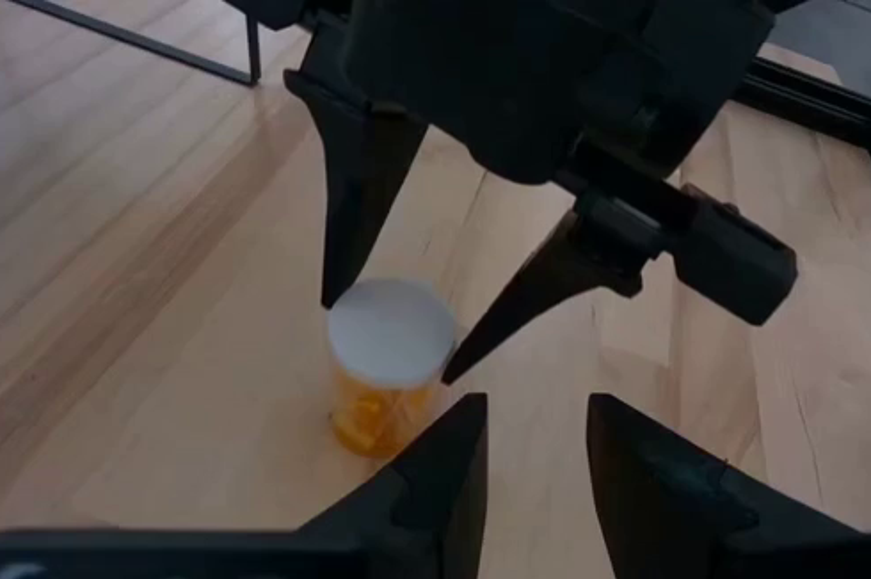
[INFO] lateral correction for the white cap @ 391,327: left
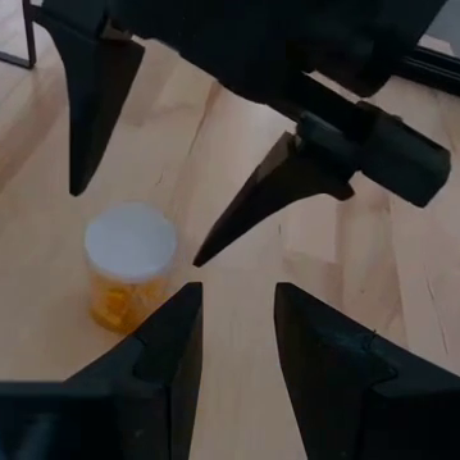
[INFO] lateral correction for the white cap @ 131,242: left
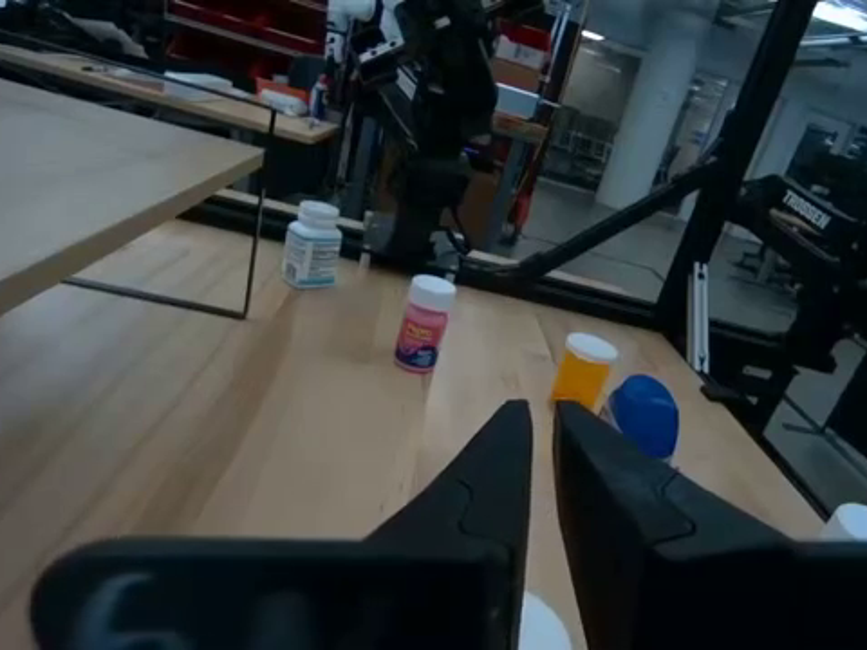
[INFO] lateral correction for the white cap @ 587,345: right
